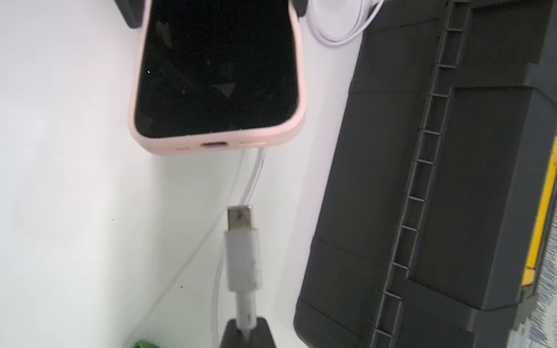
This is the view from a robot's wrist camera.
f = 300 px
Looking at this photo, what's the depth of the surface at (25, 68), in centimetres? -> 14.9cm.
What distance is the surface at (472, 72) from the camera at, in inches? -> Depth: 11.1in.
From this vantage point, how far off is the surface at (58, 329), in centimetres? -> That's 18.2cm.
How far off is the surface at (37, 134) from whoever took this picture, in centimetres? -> About 15.8cm from the camera.
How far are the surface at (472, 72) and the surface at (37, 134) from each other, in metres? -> Around 0.339m.
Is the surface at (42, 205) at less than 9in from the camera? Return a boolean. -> true
